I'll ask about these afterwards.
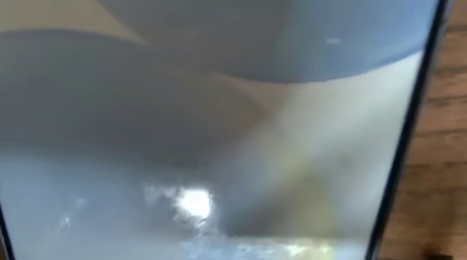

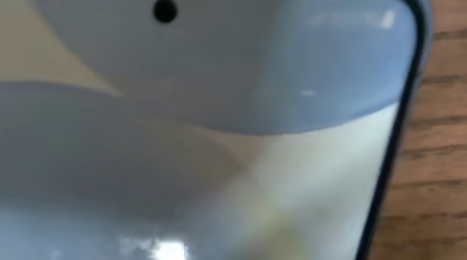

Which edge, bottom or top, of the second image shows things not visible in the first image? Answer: Top.
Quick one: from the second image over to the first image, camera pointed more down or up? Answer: Down.
